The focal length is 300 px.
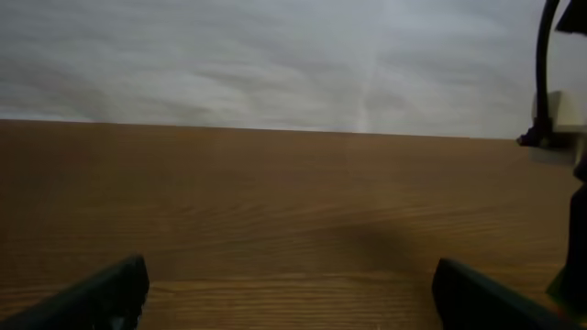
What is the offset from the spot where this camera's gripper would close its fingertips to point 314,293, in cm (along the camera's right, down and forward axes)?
(2.7, 9.2, 19.9)

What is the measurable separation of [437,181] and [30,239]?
0.58 m

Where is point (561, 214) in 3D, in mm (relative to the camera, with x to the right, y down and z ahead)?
(427, 77, 458)

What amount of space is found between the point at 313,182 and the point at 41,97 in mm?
543

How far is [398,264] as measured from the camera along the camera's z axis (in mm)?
340

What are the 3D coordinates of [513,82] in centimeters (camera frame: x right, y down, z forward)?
(50.6, -18.7, 65.9)

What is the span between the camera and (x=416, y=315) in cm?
28.1

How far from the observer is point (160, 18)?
0.53 metres

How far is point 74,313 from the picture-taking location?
0.07 m

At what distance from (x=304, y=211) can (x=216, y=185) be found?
0.446 ft

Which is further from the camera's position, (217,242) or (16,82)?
(16,82)

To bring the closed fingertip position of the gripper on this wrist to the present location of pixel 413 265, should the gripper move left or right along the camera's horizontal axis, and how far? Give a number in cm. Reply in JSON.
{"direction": "right", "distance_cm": 14.5}

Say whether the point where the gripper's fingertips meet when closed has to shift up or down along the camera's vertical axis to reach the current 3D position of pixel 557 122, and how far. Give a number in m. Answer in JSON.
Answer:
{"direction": "up", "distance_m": 0.067}

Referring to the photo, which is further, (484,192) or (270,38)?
(270,38)

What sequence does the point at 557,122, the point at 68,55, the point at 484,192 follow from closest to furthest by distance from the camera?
the point at 557,122, the point at 484,192, the point at 68,55

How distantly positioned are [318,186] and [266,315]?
0.755ft

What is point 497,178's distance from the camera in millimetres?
546

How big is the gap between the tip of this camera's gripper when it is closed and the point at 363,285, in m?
0.24

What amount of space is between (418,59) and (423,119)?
5.54 inches

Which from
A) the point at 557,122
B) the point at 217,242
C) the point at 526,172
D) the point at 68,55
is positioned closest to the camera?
the point at 557,122

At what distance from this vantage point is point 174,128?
0.60 meters

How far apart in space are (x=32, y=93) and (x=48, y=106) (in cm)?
3.2

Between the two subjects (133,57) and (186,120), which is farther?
(186,120)

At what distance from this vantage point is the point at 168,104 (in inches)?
23.67

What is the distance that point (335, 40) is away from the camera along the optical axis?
1.889 ft

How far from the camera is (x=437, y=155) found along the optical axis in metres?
0.61

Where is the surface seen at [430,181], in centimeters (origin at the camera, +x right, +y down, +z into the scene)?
(24.7, 2.8, 50.9)
